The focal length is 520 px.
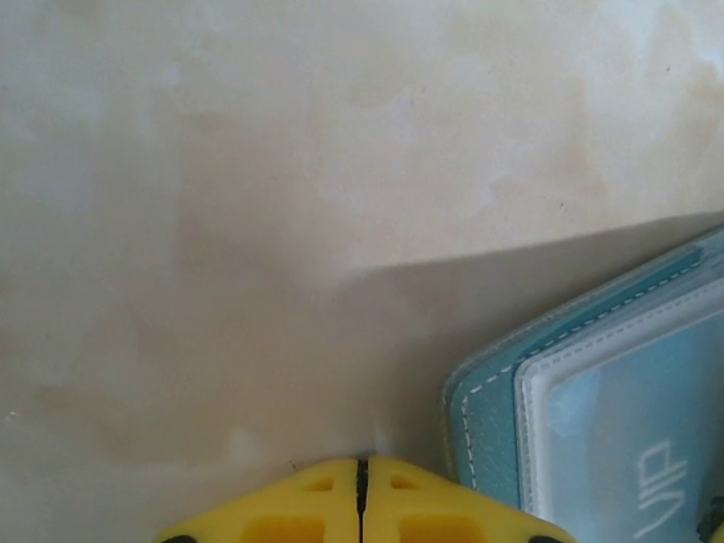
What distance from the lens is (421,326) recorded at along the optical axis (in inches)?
3.38

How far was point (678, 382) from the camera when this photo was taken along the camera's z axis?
8.8cm

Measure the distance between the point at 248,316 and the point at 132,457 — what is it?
28mm

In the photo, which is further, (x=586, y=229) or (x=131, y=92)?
(x=586, y=229)

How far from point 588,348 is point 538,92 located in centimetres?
4.0

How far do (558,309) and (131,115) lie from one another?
72mm

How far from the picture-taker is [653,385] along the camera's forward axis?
0.282ft

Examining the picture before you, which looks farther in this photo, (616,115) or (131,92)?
(616,115)

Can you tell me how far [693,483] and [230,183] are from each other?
0.10 meters

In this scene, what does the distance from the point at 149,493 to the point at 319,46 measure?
7.1cm

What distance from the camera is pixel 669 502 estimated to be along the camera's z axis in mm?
96

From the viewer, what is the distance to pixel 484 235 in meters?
0.09

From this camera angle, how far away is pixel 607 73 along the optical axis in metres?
0.08

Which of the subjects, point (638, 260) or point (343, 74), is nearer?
point (343, 74)

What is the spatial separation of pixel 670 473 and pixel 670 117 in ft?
0.21

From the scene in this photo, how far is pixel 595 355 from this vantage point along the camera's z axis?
0.267 ft

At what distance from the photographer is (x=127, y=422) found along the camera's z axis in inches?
2.96

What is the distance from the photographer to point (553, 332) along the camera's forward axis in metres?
0.08

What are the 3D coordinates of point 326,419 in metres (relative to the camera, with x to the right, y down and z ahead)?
(-0.006, 0.025, 0.085)

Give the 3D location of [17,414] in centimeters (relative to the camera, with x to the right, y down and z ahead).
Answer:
(-4.8, 2.0, 7.0)

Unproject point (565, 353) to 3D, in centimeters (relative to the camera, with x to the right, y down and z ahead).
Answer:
(3.1, 1.3, 8.0)
